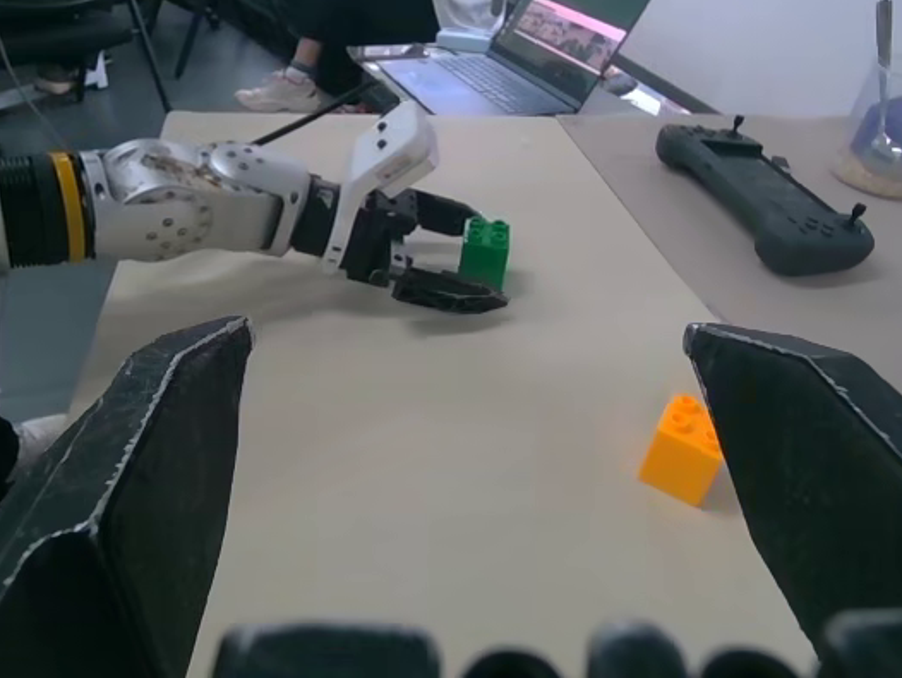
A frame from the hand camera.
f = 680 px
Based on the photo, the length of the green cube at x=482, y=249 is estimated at 4 cm.
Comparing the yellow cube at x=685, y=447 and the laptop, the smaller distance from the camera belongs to the yellow cube.
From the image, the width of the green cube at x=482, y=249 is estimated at 3 cm.
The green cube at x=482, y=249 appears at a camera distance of 44 cm.
